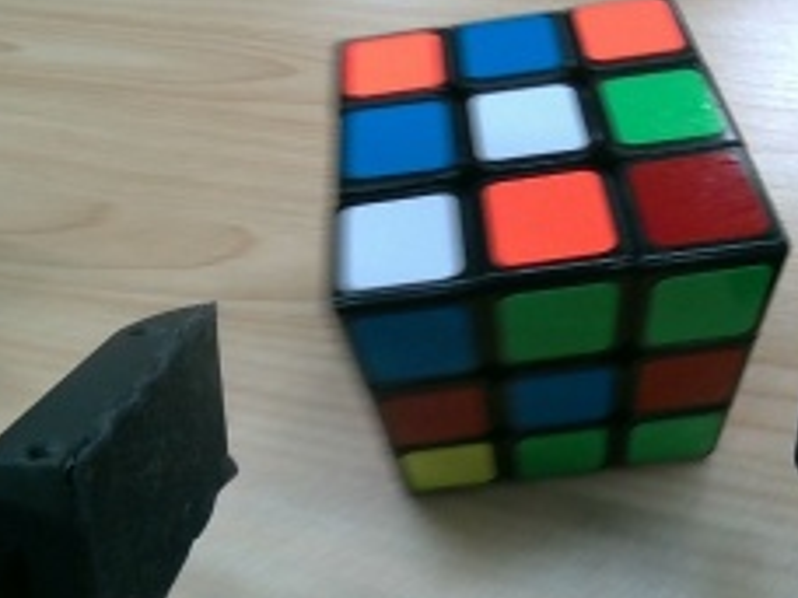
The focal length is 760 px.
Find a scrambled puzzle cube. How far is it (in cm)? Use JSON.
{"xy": [551, 239], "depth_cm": 9.3}
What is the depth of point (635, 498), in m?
0.130
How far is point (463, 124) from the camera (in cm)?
10.6
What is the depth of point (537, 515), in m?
0.130
